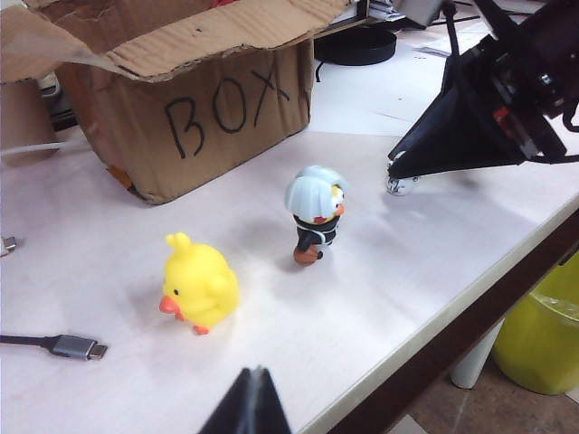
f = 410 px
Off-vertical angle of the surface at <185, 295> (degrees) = 16
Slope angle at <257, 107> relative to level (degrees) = 89
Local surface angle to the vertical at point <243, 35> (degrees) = 71
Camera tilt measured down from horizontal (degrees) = 40
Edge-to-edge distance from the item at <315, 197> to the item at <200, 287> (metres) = 0.042
